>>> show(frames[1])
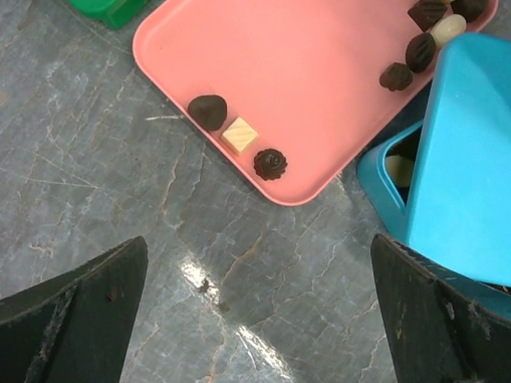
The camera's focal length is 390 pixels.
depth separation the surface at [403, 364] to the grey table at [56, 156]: 24cm
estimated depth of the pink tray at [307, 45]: 37cm
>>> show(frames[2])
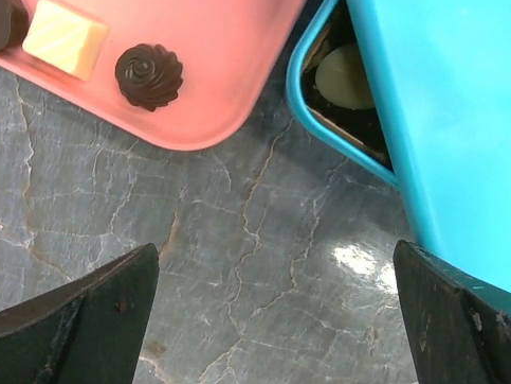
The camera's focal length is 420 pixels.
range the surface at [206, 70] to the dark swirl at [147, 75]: 3cm
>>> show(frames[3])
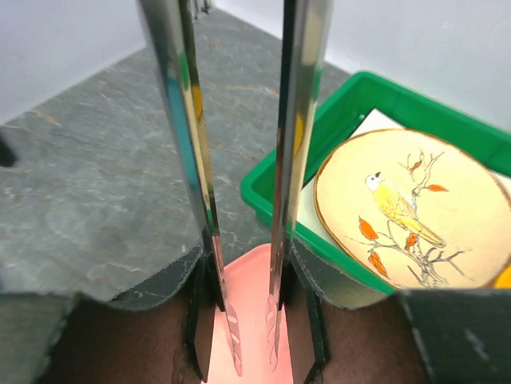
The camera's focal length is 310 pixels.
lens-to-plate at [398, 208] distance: 33cm
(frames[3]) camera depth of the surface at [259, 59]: 52cm
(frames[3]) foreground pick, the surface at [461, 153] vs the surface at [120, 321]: The surface at [120, 321]
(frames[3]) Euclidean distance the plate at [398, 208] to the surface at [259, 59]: 34cm
